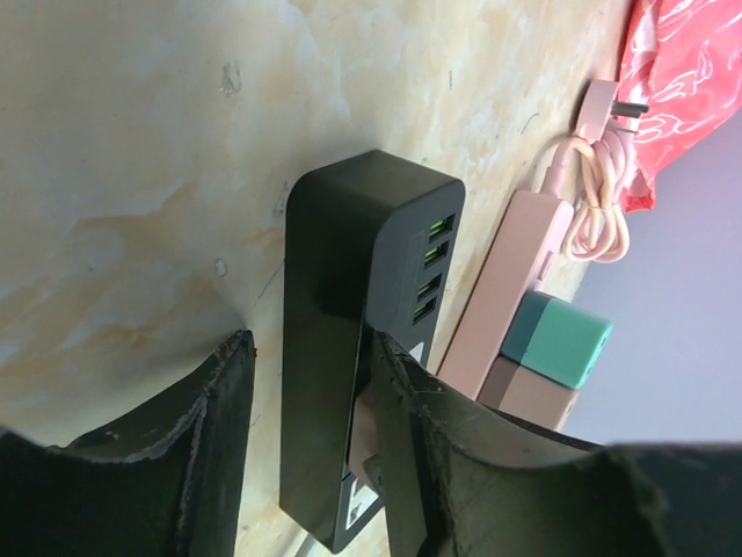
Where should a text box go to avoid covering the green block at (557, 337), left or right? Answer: Left.
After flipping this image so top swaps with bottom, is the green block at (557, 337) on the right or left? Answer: Right.
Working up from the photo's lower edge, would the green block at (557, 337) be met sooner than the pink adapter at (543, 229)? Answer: Yes.
